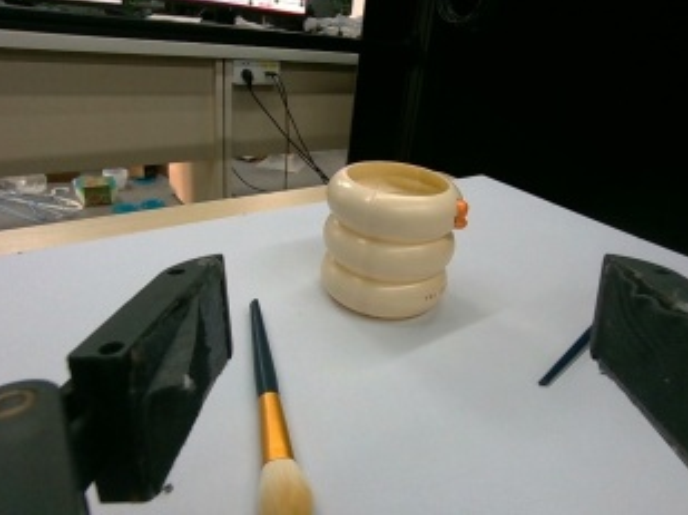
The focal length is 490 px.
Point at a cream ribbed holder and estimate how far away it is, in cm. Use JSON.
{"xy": [399, 208], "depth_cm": 32.6}
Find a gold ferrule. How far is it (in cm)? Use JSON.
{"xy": [277, 447], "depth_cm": 24.2}
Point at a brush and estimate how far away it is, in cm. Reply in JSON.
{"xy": [283, 489], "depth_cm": 21.6}
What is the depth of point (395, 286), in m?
0.353
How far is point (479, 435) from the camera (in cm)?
27.7
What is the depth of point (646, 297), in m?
0.083
